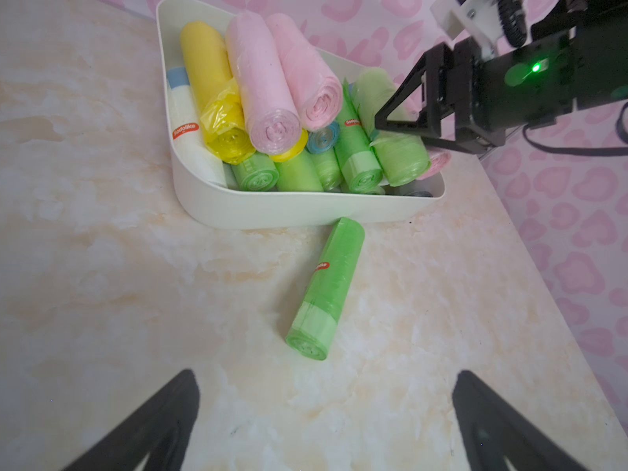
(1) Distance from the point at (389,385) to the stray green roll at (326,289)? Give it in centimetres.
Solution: 12.6
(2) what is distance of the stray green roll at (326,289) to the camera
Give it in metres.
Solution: 0.256
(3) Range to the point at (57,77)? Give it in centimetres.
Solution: 27.6
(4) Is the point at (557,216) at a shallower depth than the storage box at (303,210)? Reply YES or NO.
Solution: NO
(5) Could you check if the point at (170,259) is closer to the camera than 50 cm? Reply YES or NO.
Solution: YES
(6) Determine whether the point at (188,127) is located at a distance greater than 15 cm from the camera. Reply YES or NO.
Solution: YES
